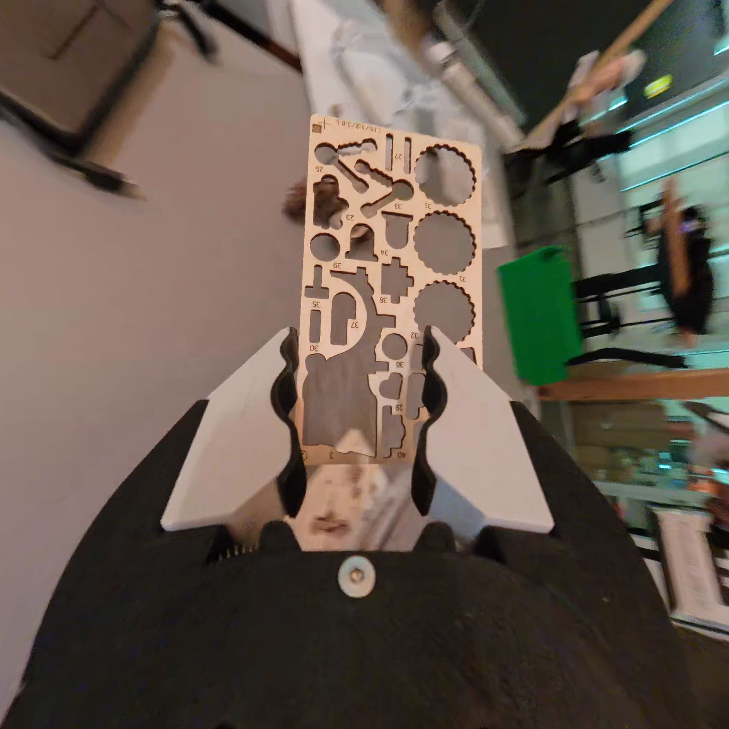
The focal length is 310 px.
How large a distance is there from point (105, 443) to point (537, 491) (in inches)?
8.94

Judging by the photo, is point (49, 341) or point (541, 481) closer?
point (541, 481)

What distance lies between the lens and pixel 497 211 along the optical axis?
0.762 meters

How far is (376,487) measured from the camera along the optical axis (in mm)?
346

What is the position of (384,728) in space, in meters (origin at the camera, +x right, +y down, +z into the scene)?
(0.002, 0.043, 0.037)

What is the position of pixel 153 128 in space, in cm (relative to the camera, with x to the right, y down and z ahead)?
(-15.1, -16.9, 22.2)

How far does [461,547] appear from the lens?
6.8 centimetres

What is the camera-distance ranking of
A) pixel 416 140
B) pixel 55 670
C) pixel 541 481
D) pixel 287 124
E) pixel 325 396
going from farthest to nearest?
1. pixel 287 124
2. pixel 416 140
3. pixel 325 396
4. pixel 541 481
5. pixel 55 670

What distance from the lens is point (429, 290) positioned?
0.541 feet

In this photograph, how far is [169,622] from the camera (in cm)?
4.5

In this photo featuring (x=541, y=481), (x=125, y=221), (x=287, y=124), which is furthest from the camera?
(x=287, y=124)

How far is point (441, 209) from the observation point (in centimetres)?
15.6

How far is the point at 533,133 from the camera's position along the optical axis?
41.3 centimetres

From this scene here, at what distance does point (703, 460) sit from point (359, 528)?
378 millimetres

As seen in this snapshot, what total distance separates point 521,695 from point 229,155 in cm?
34.1

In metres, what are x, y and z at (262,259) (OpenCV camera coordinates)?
(-0.091, -0.093, 0.277)

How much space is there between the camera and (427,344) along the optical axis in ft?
0.414

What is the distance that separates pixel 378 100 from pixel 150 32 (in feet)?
0.955

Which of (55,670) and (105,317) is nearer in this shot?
(55,670)

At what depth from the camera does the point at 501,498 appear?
0.066m

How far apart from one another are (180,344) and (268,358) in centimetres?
14.8

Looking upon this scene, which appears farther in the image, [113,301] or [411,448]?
[113,301]

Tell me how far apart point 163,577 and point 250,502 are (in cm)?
1.8
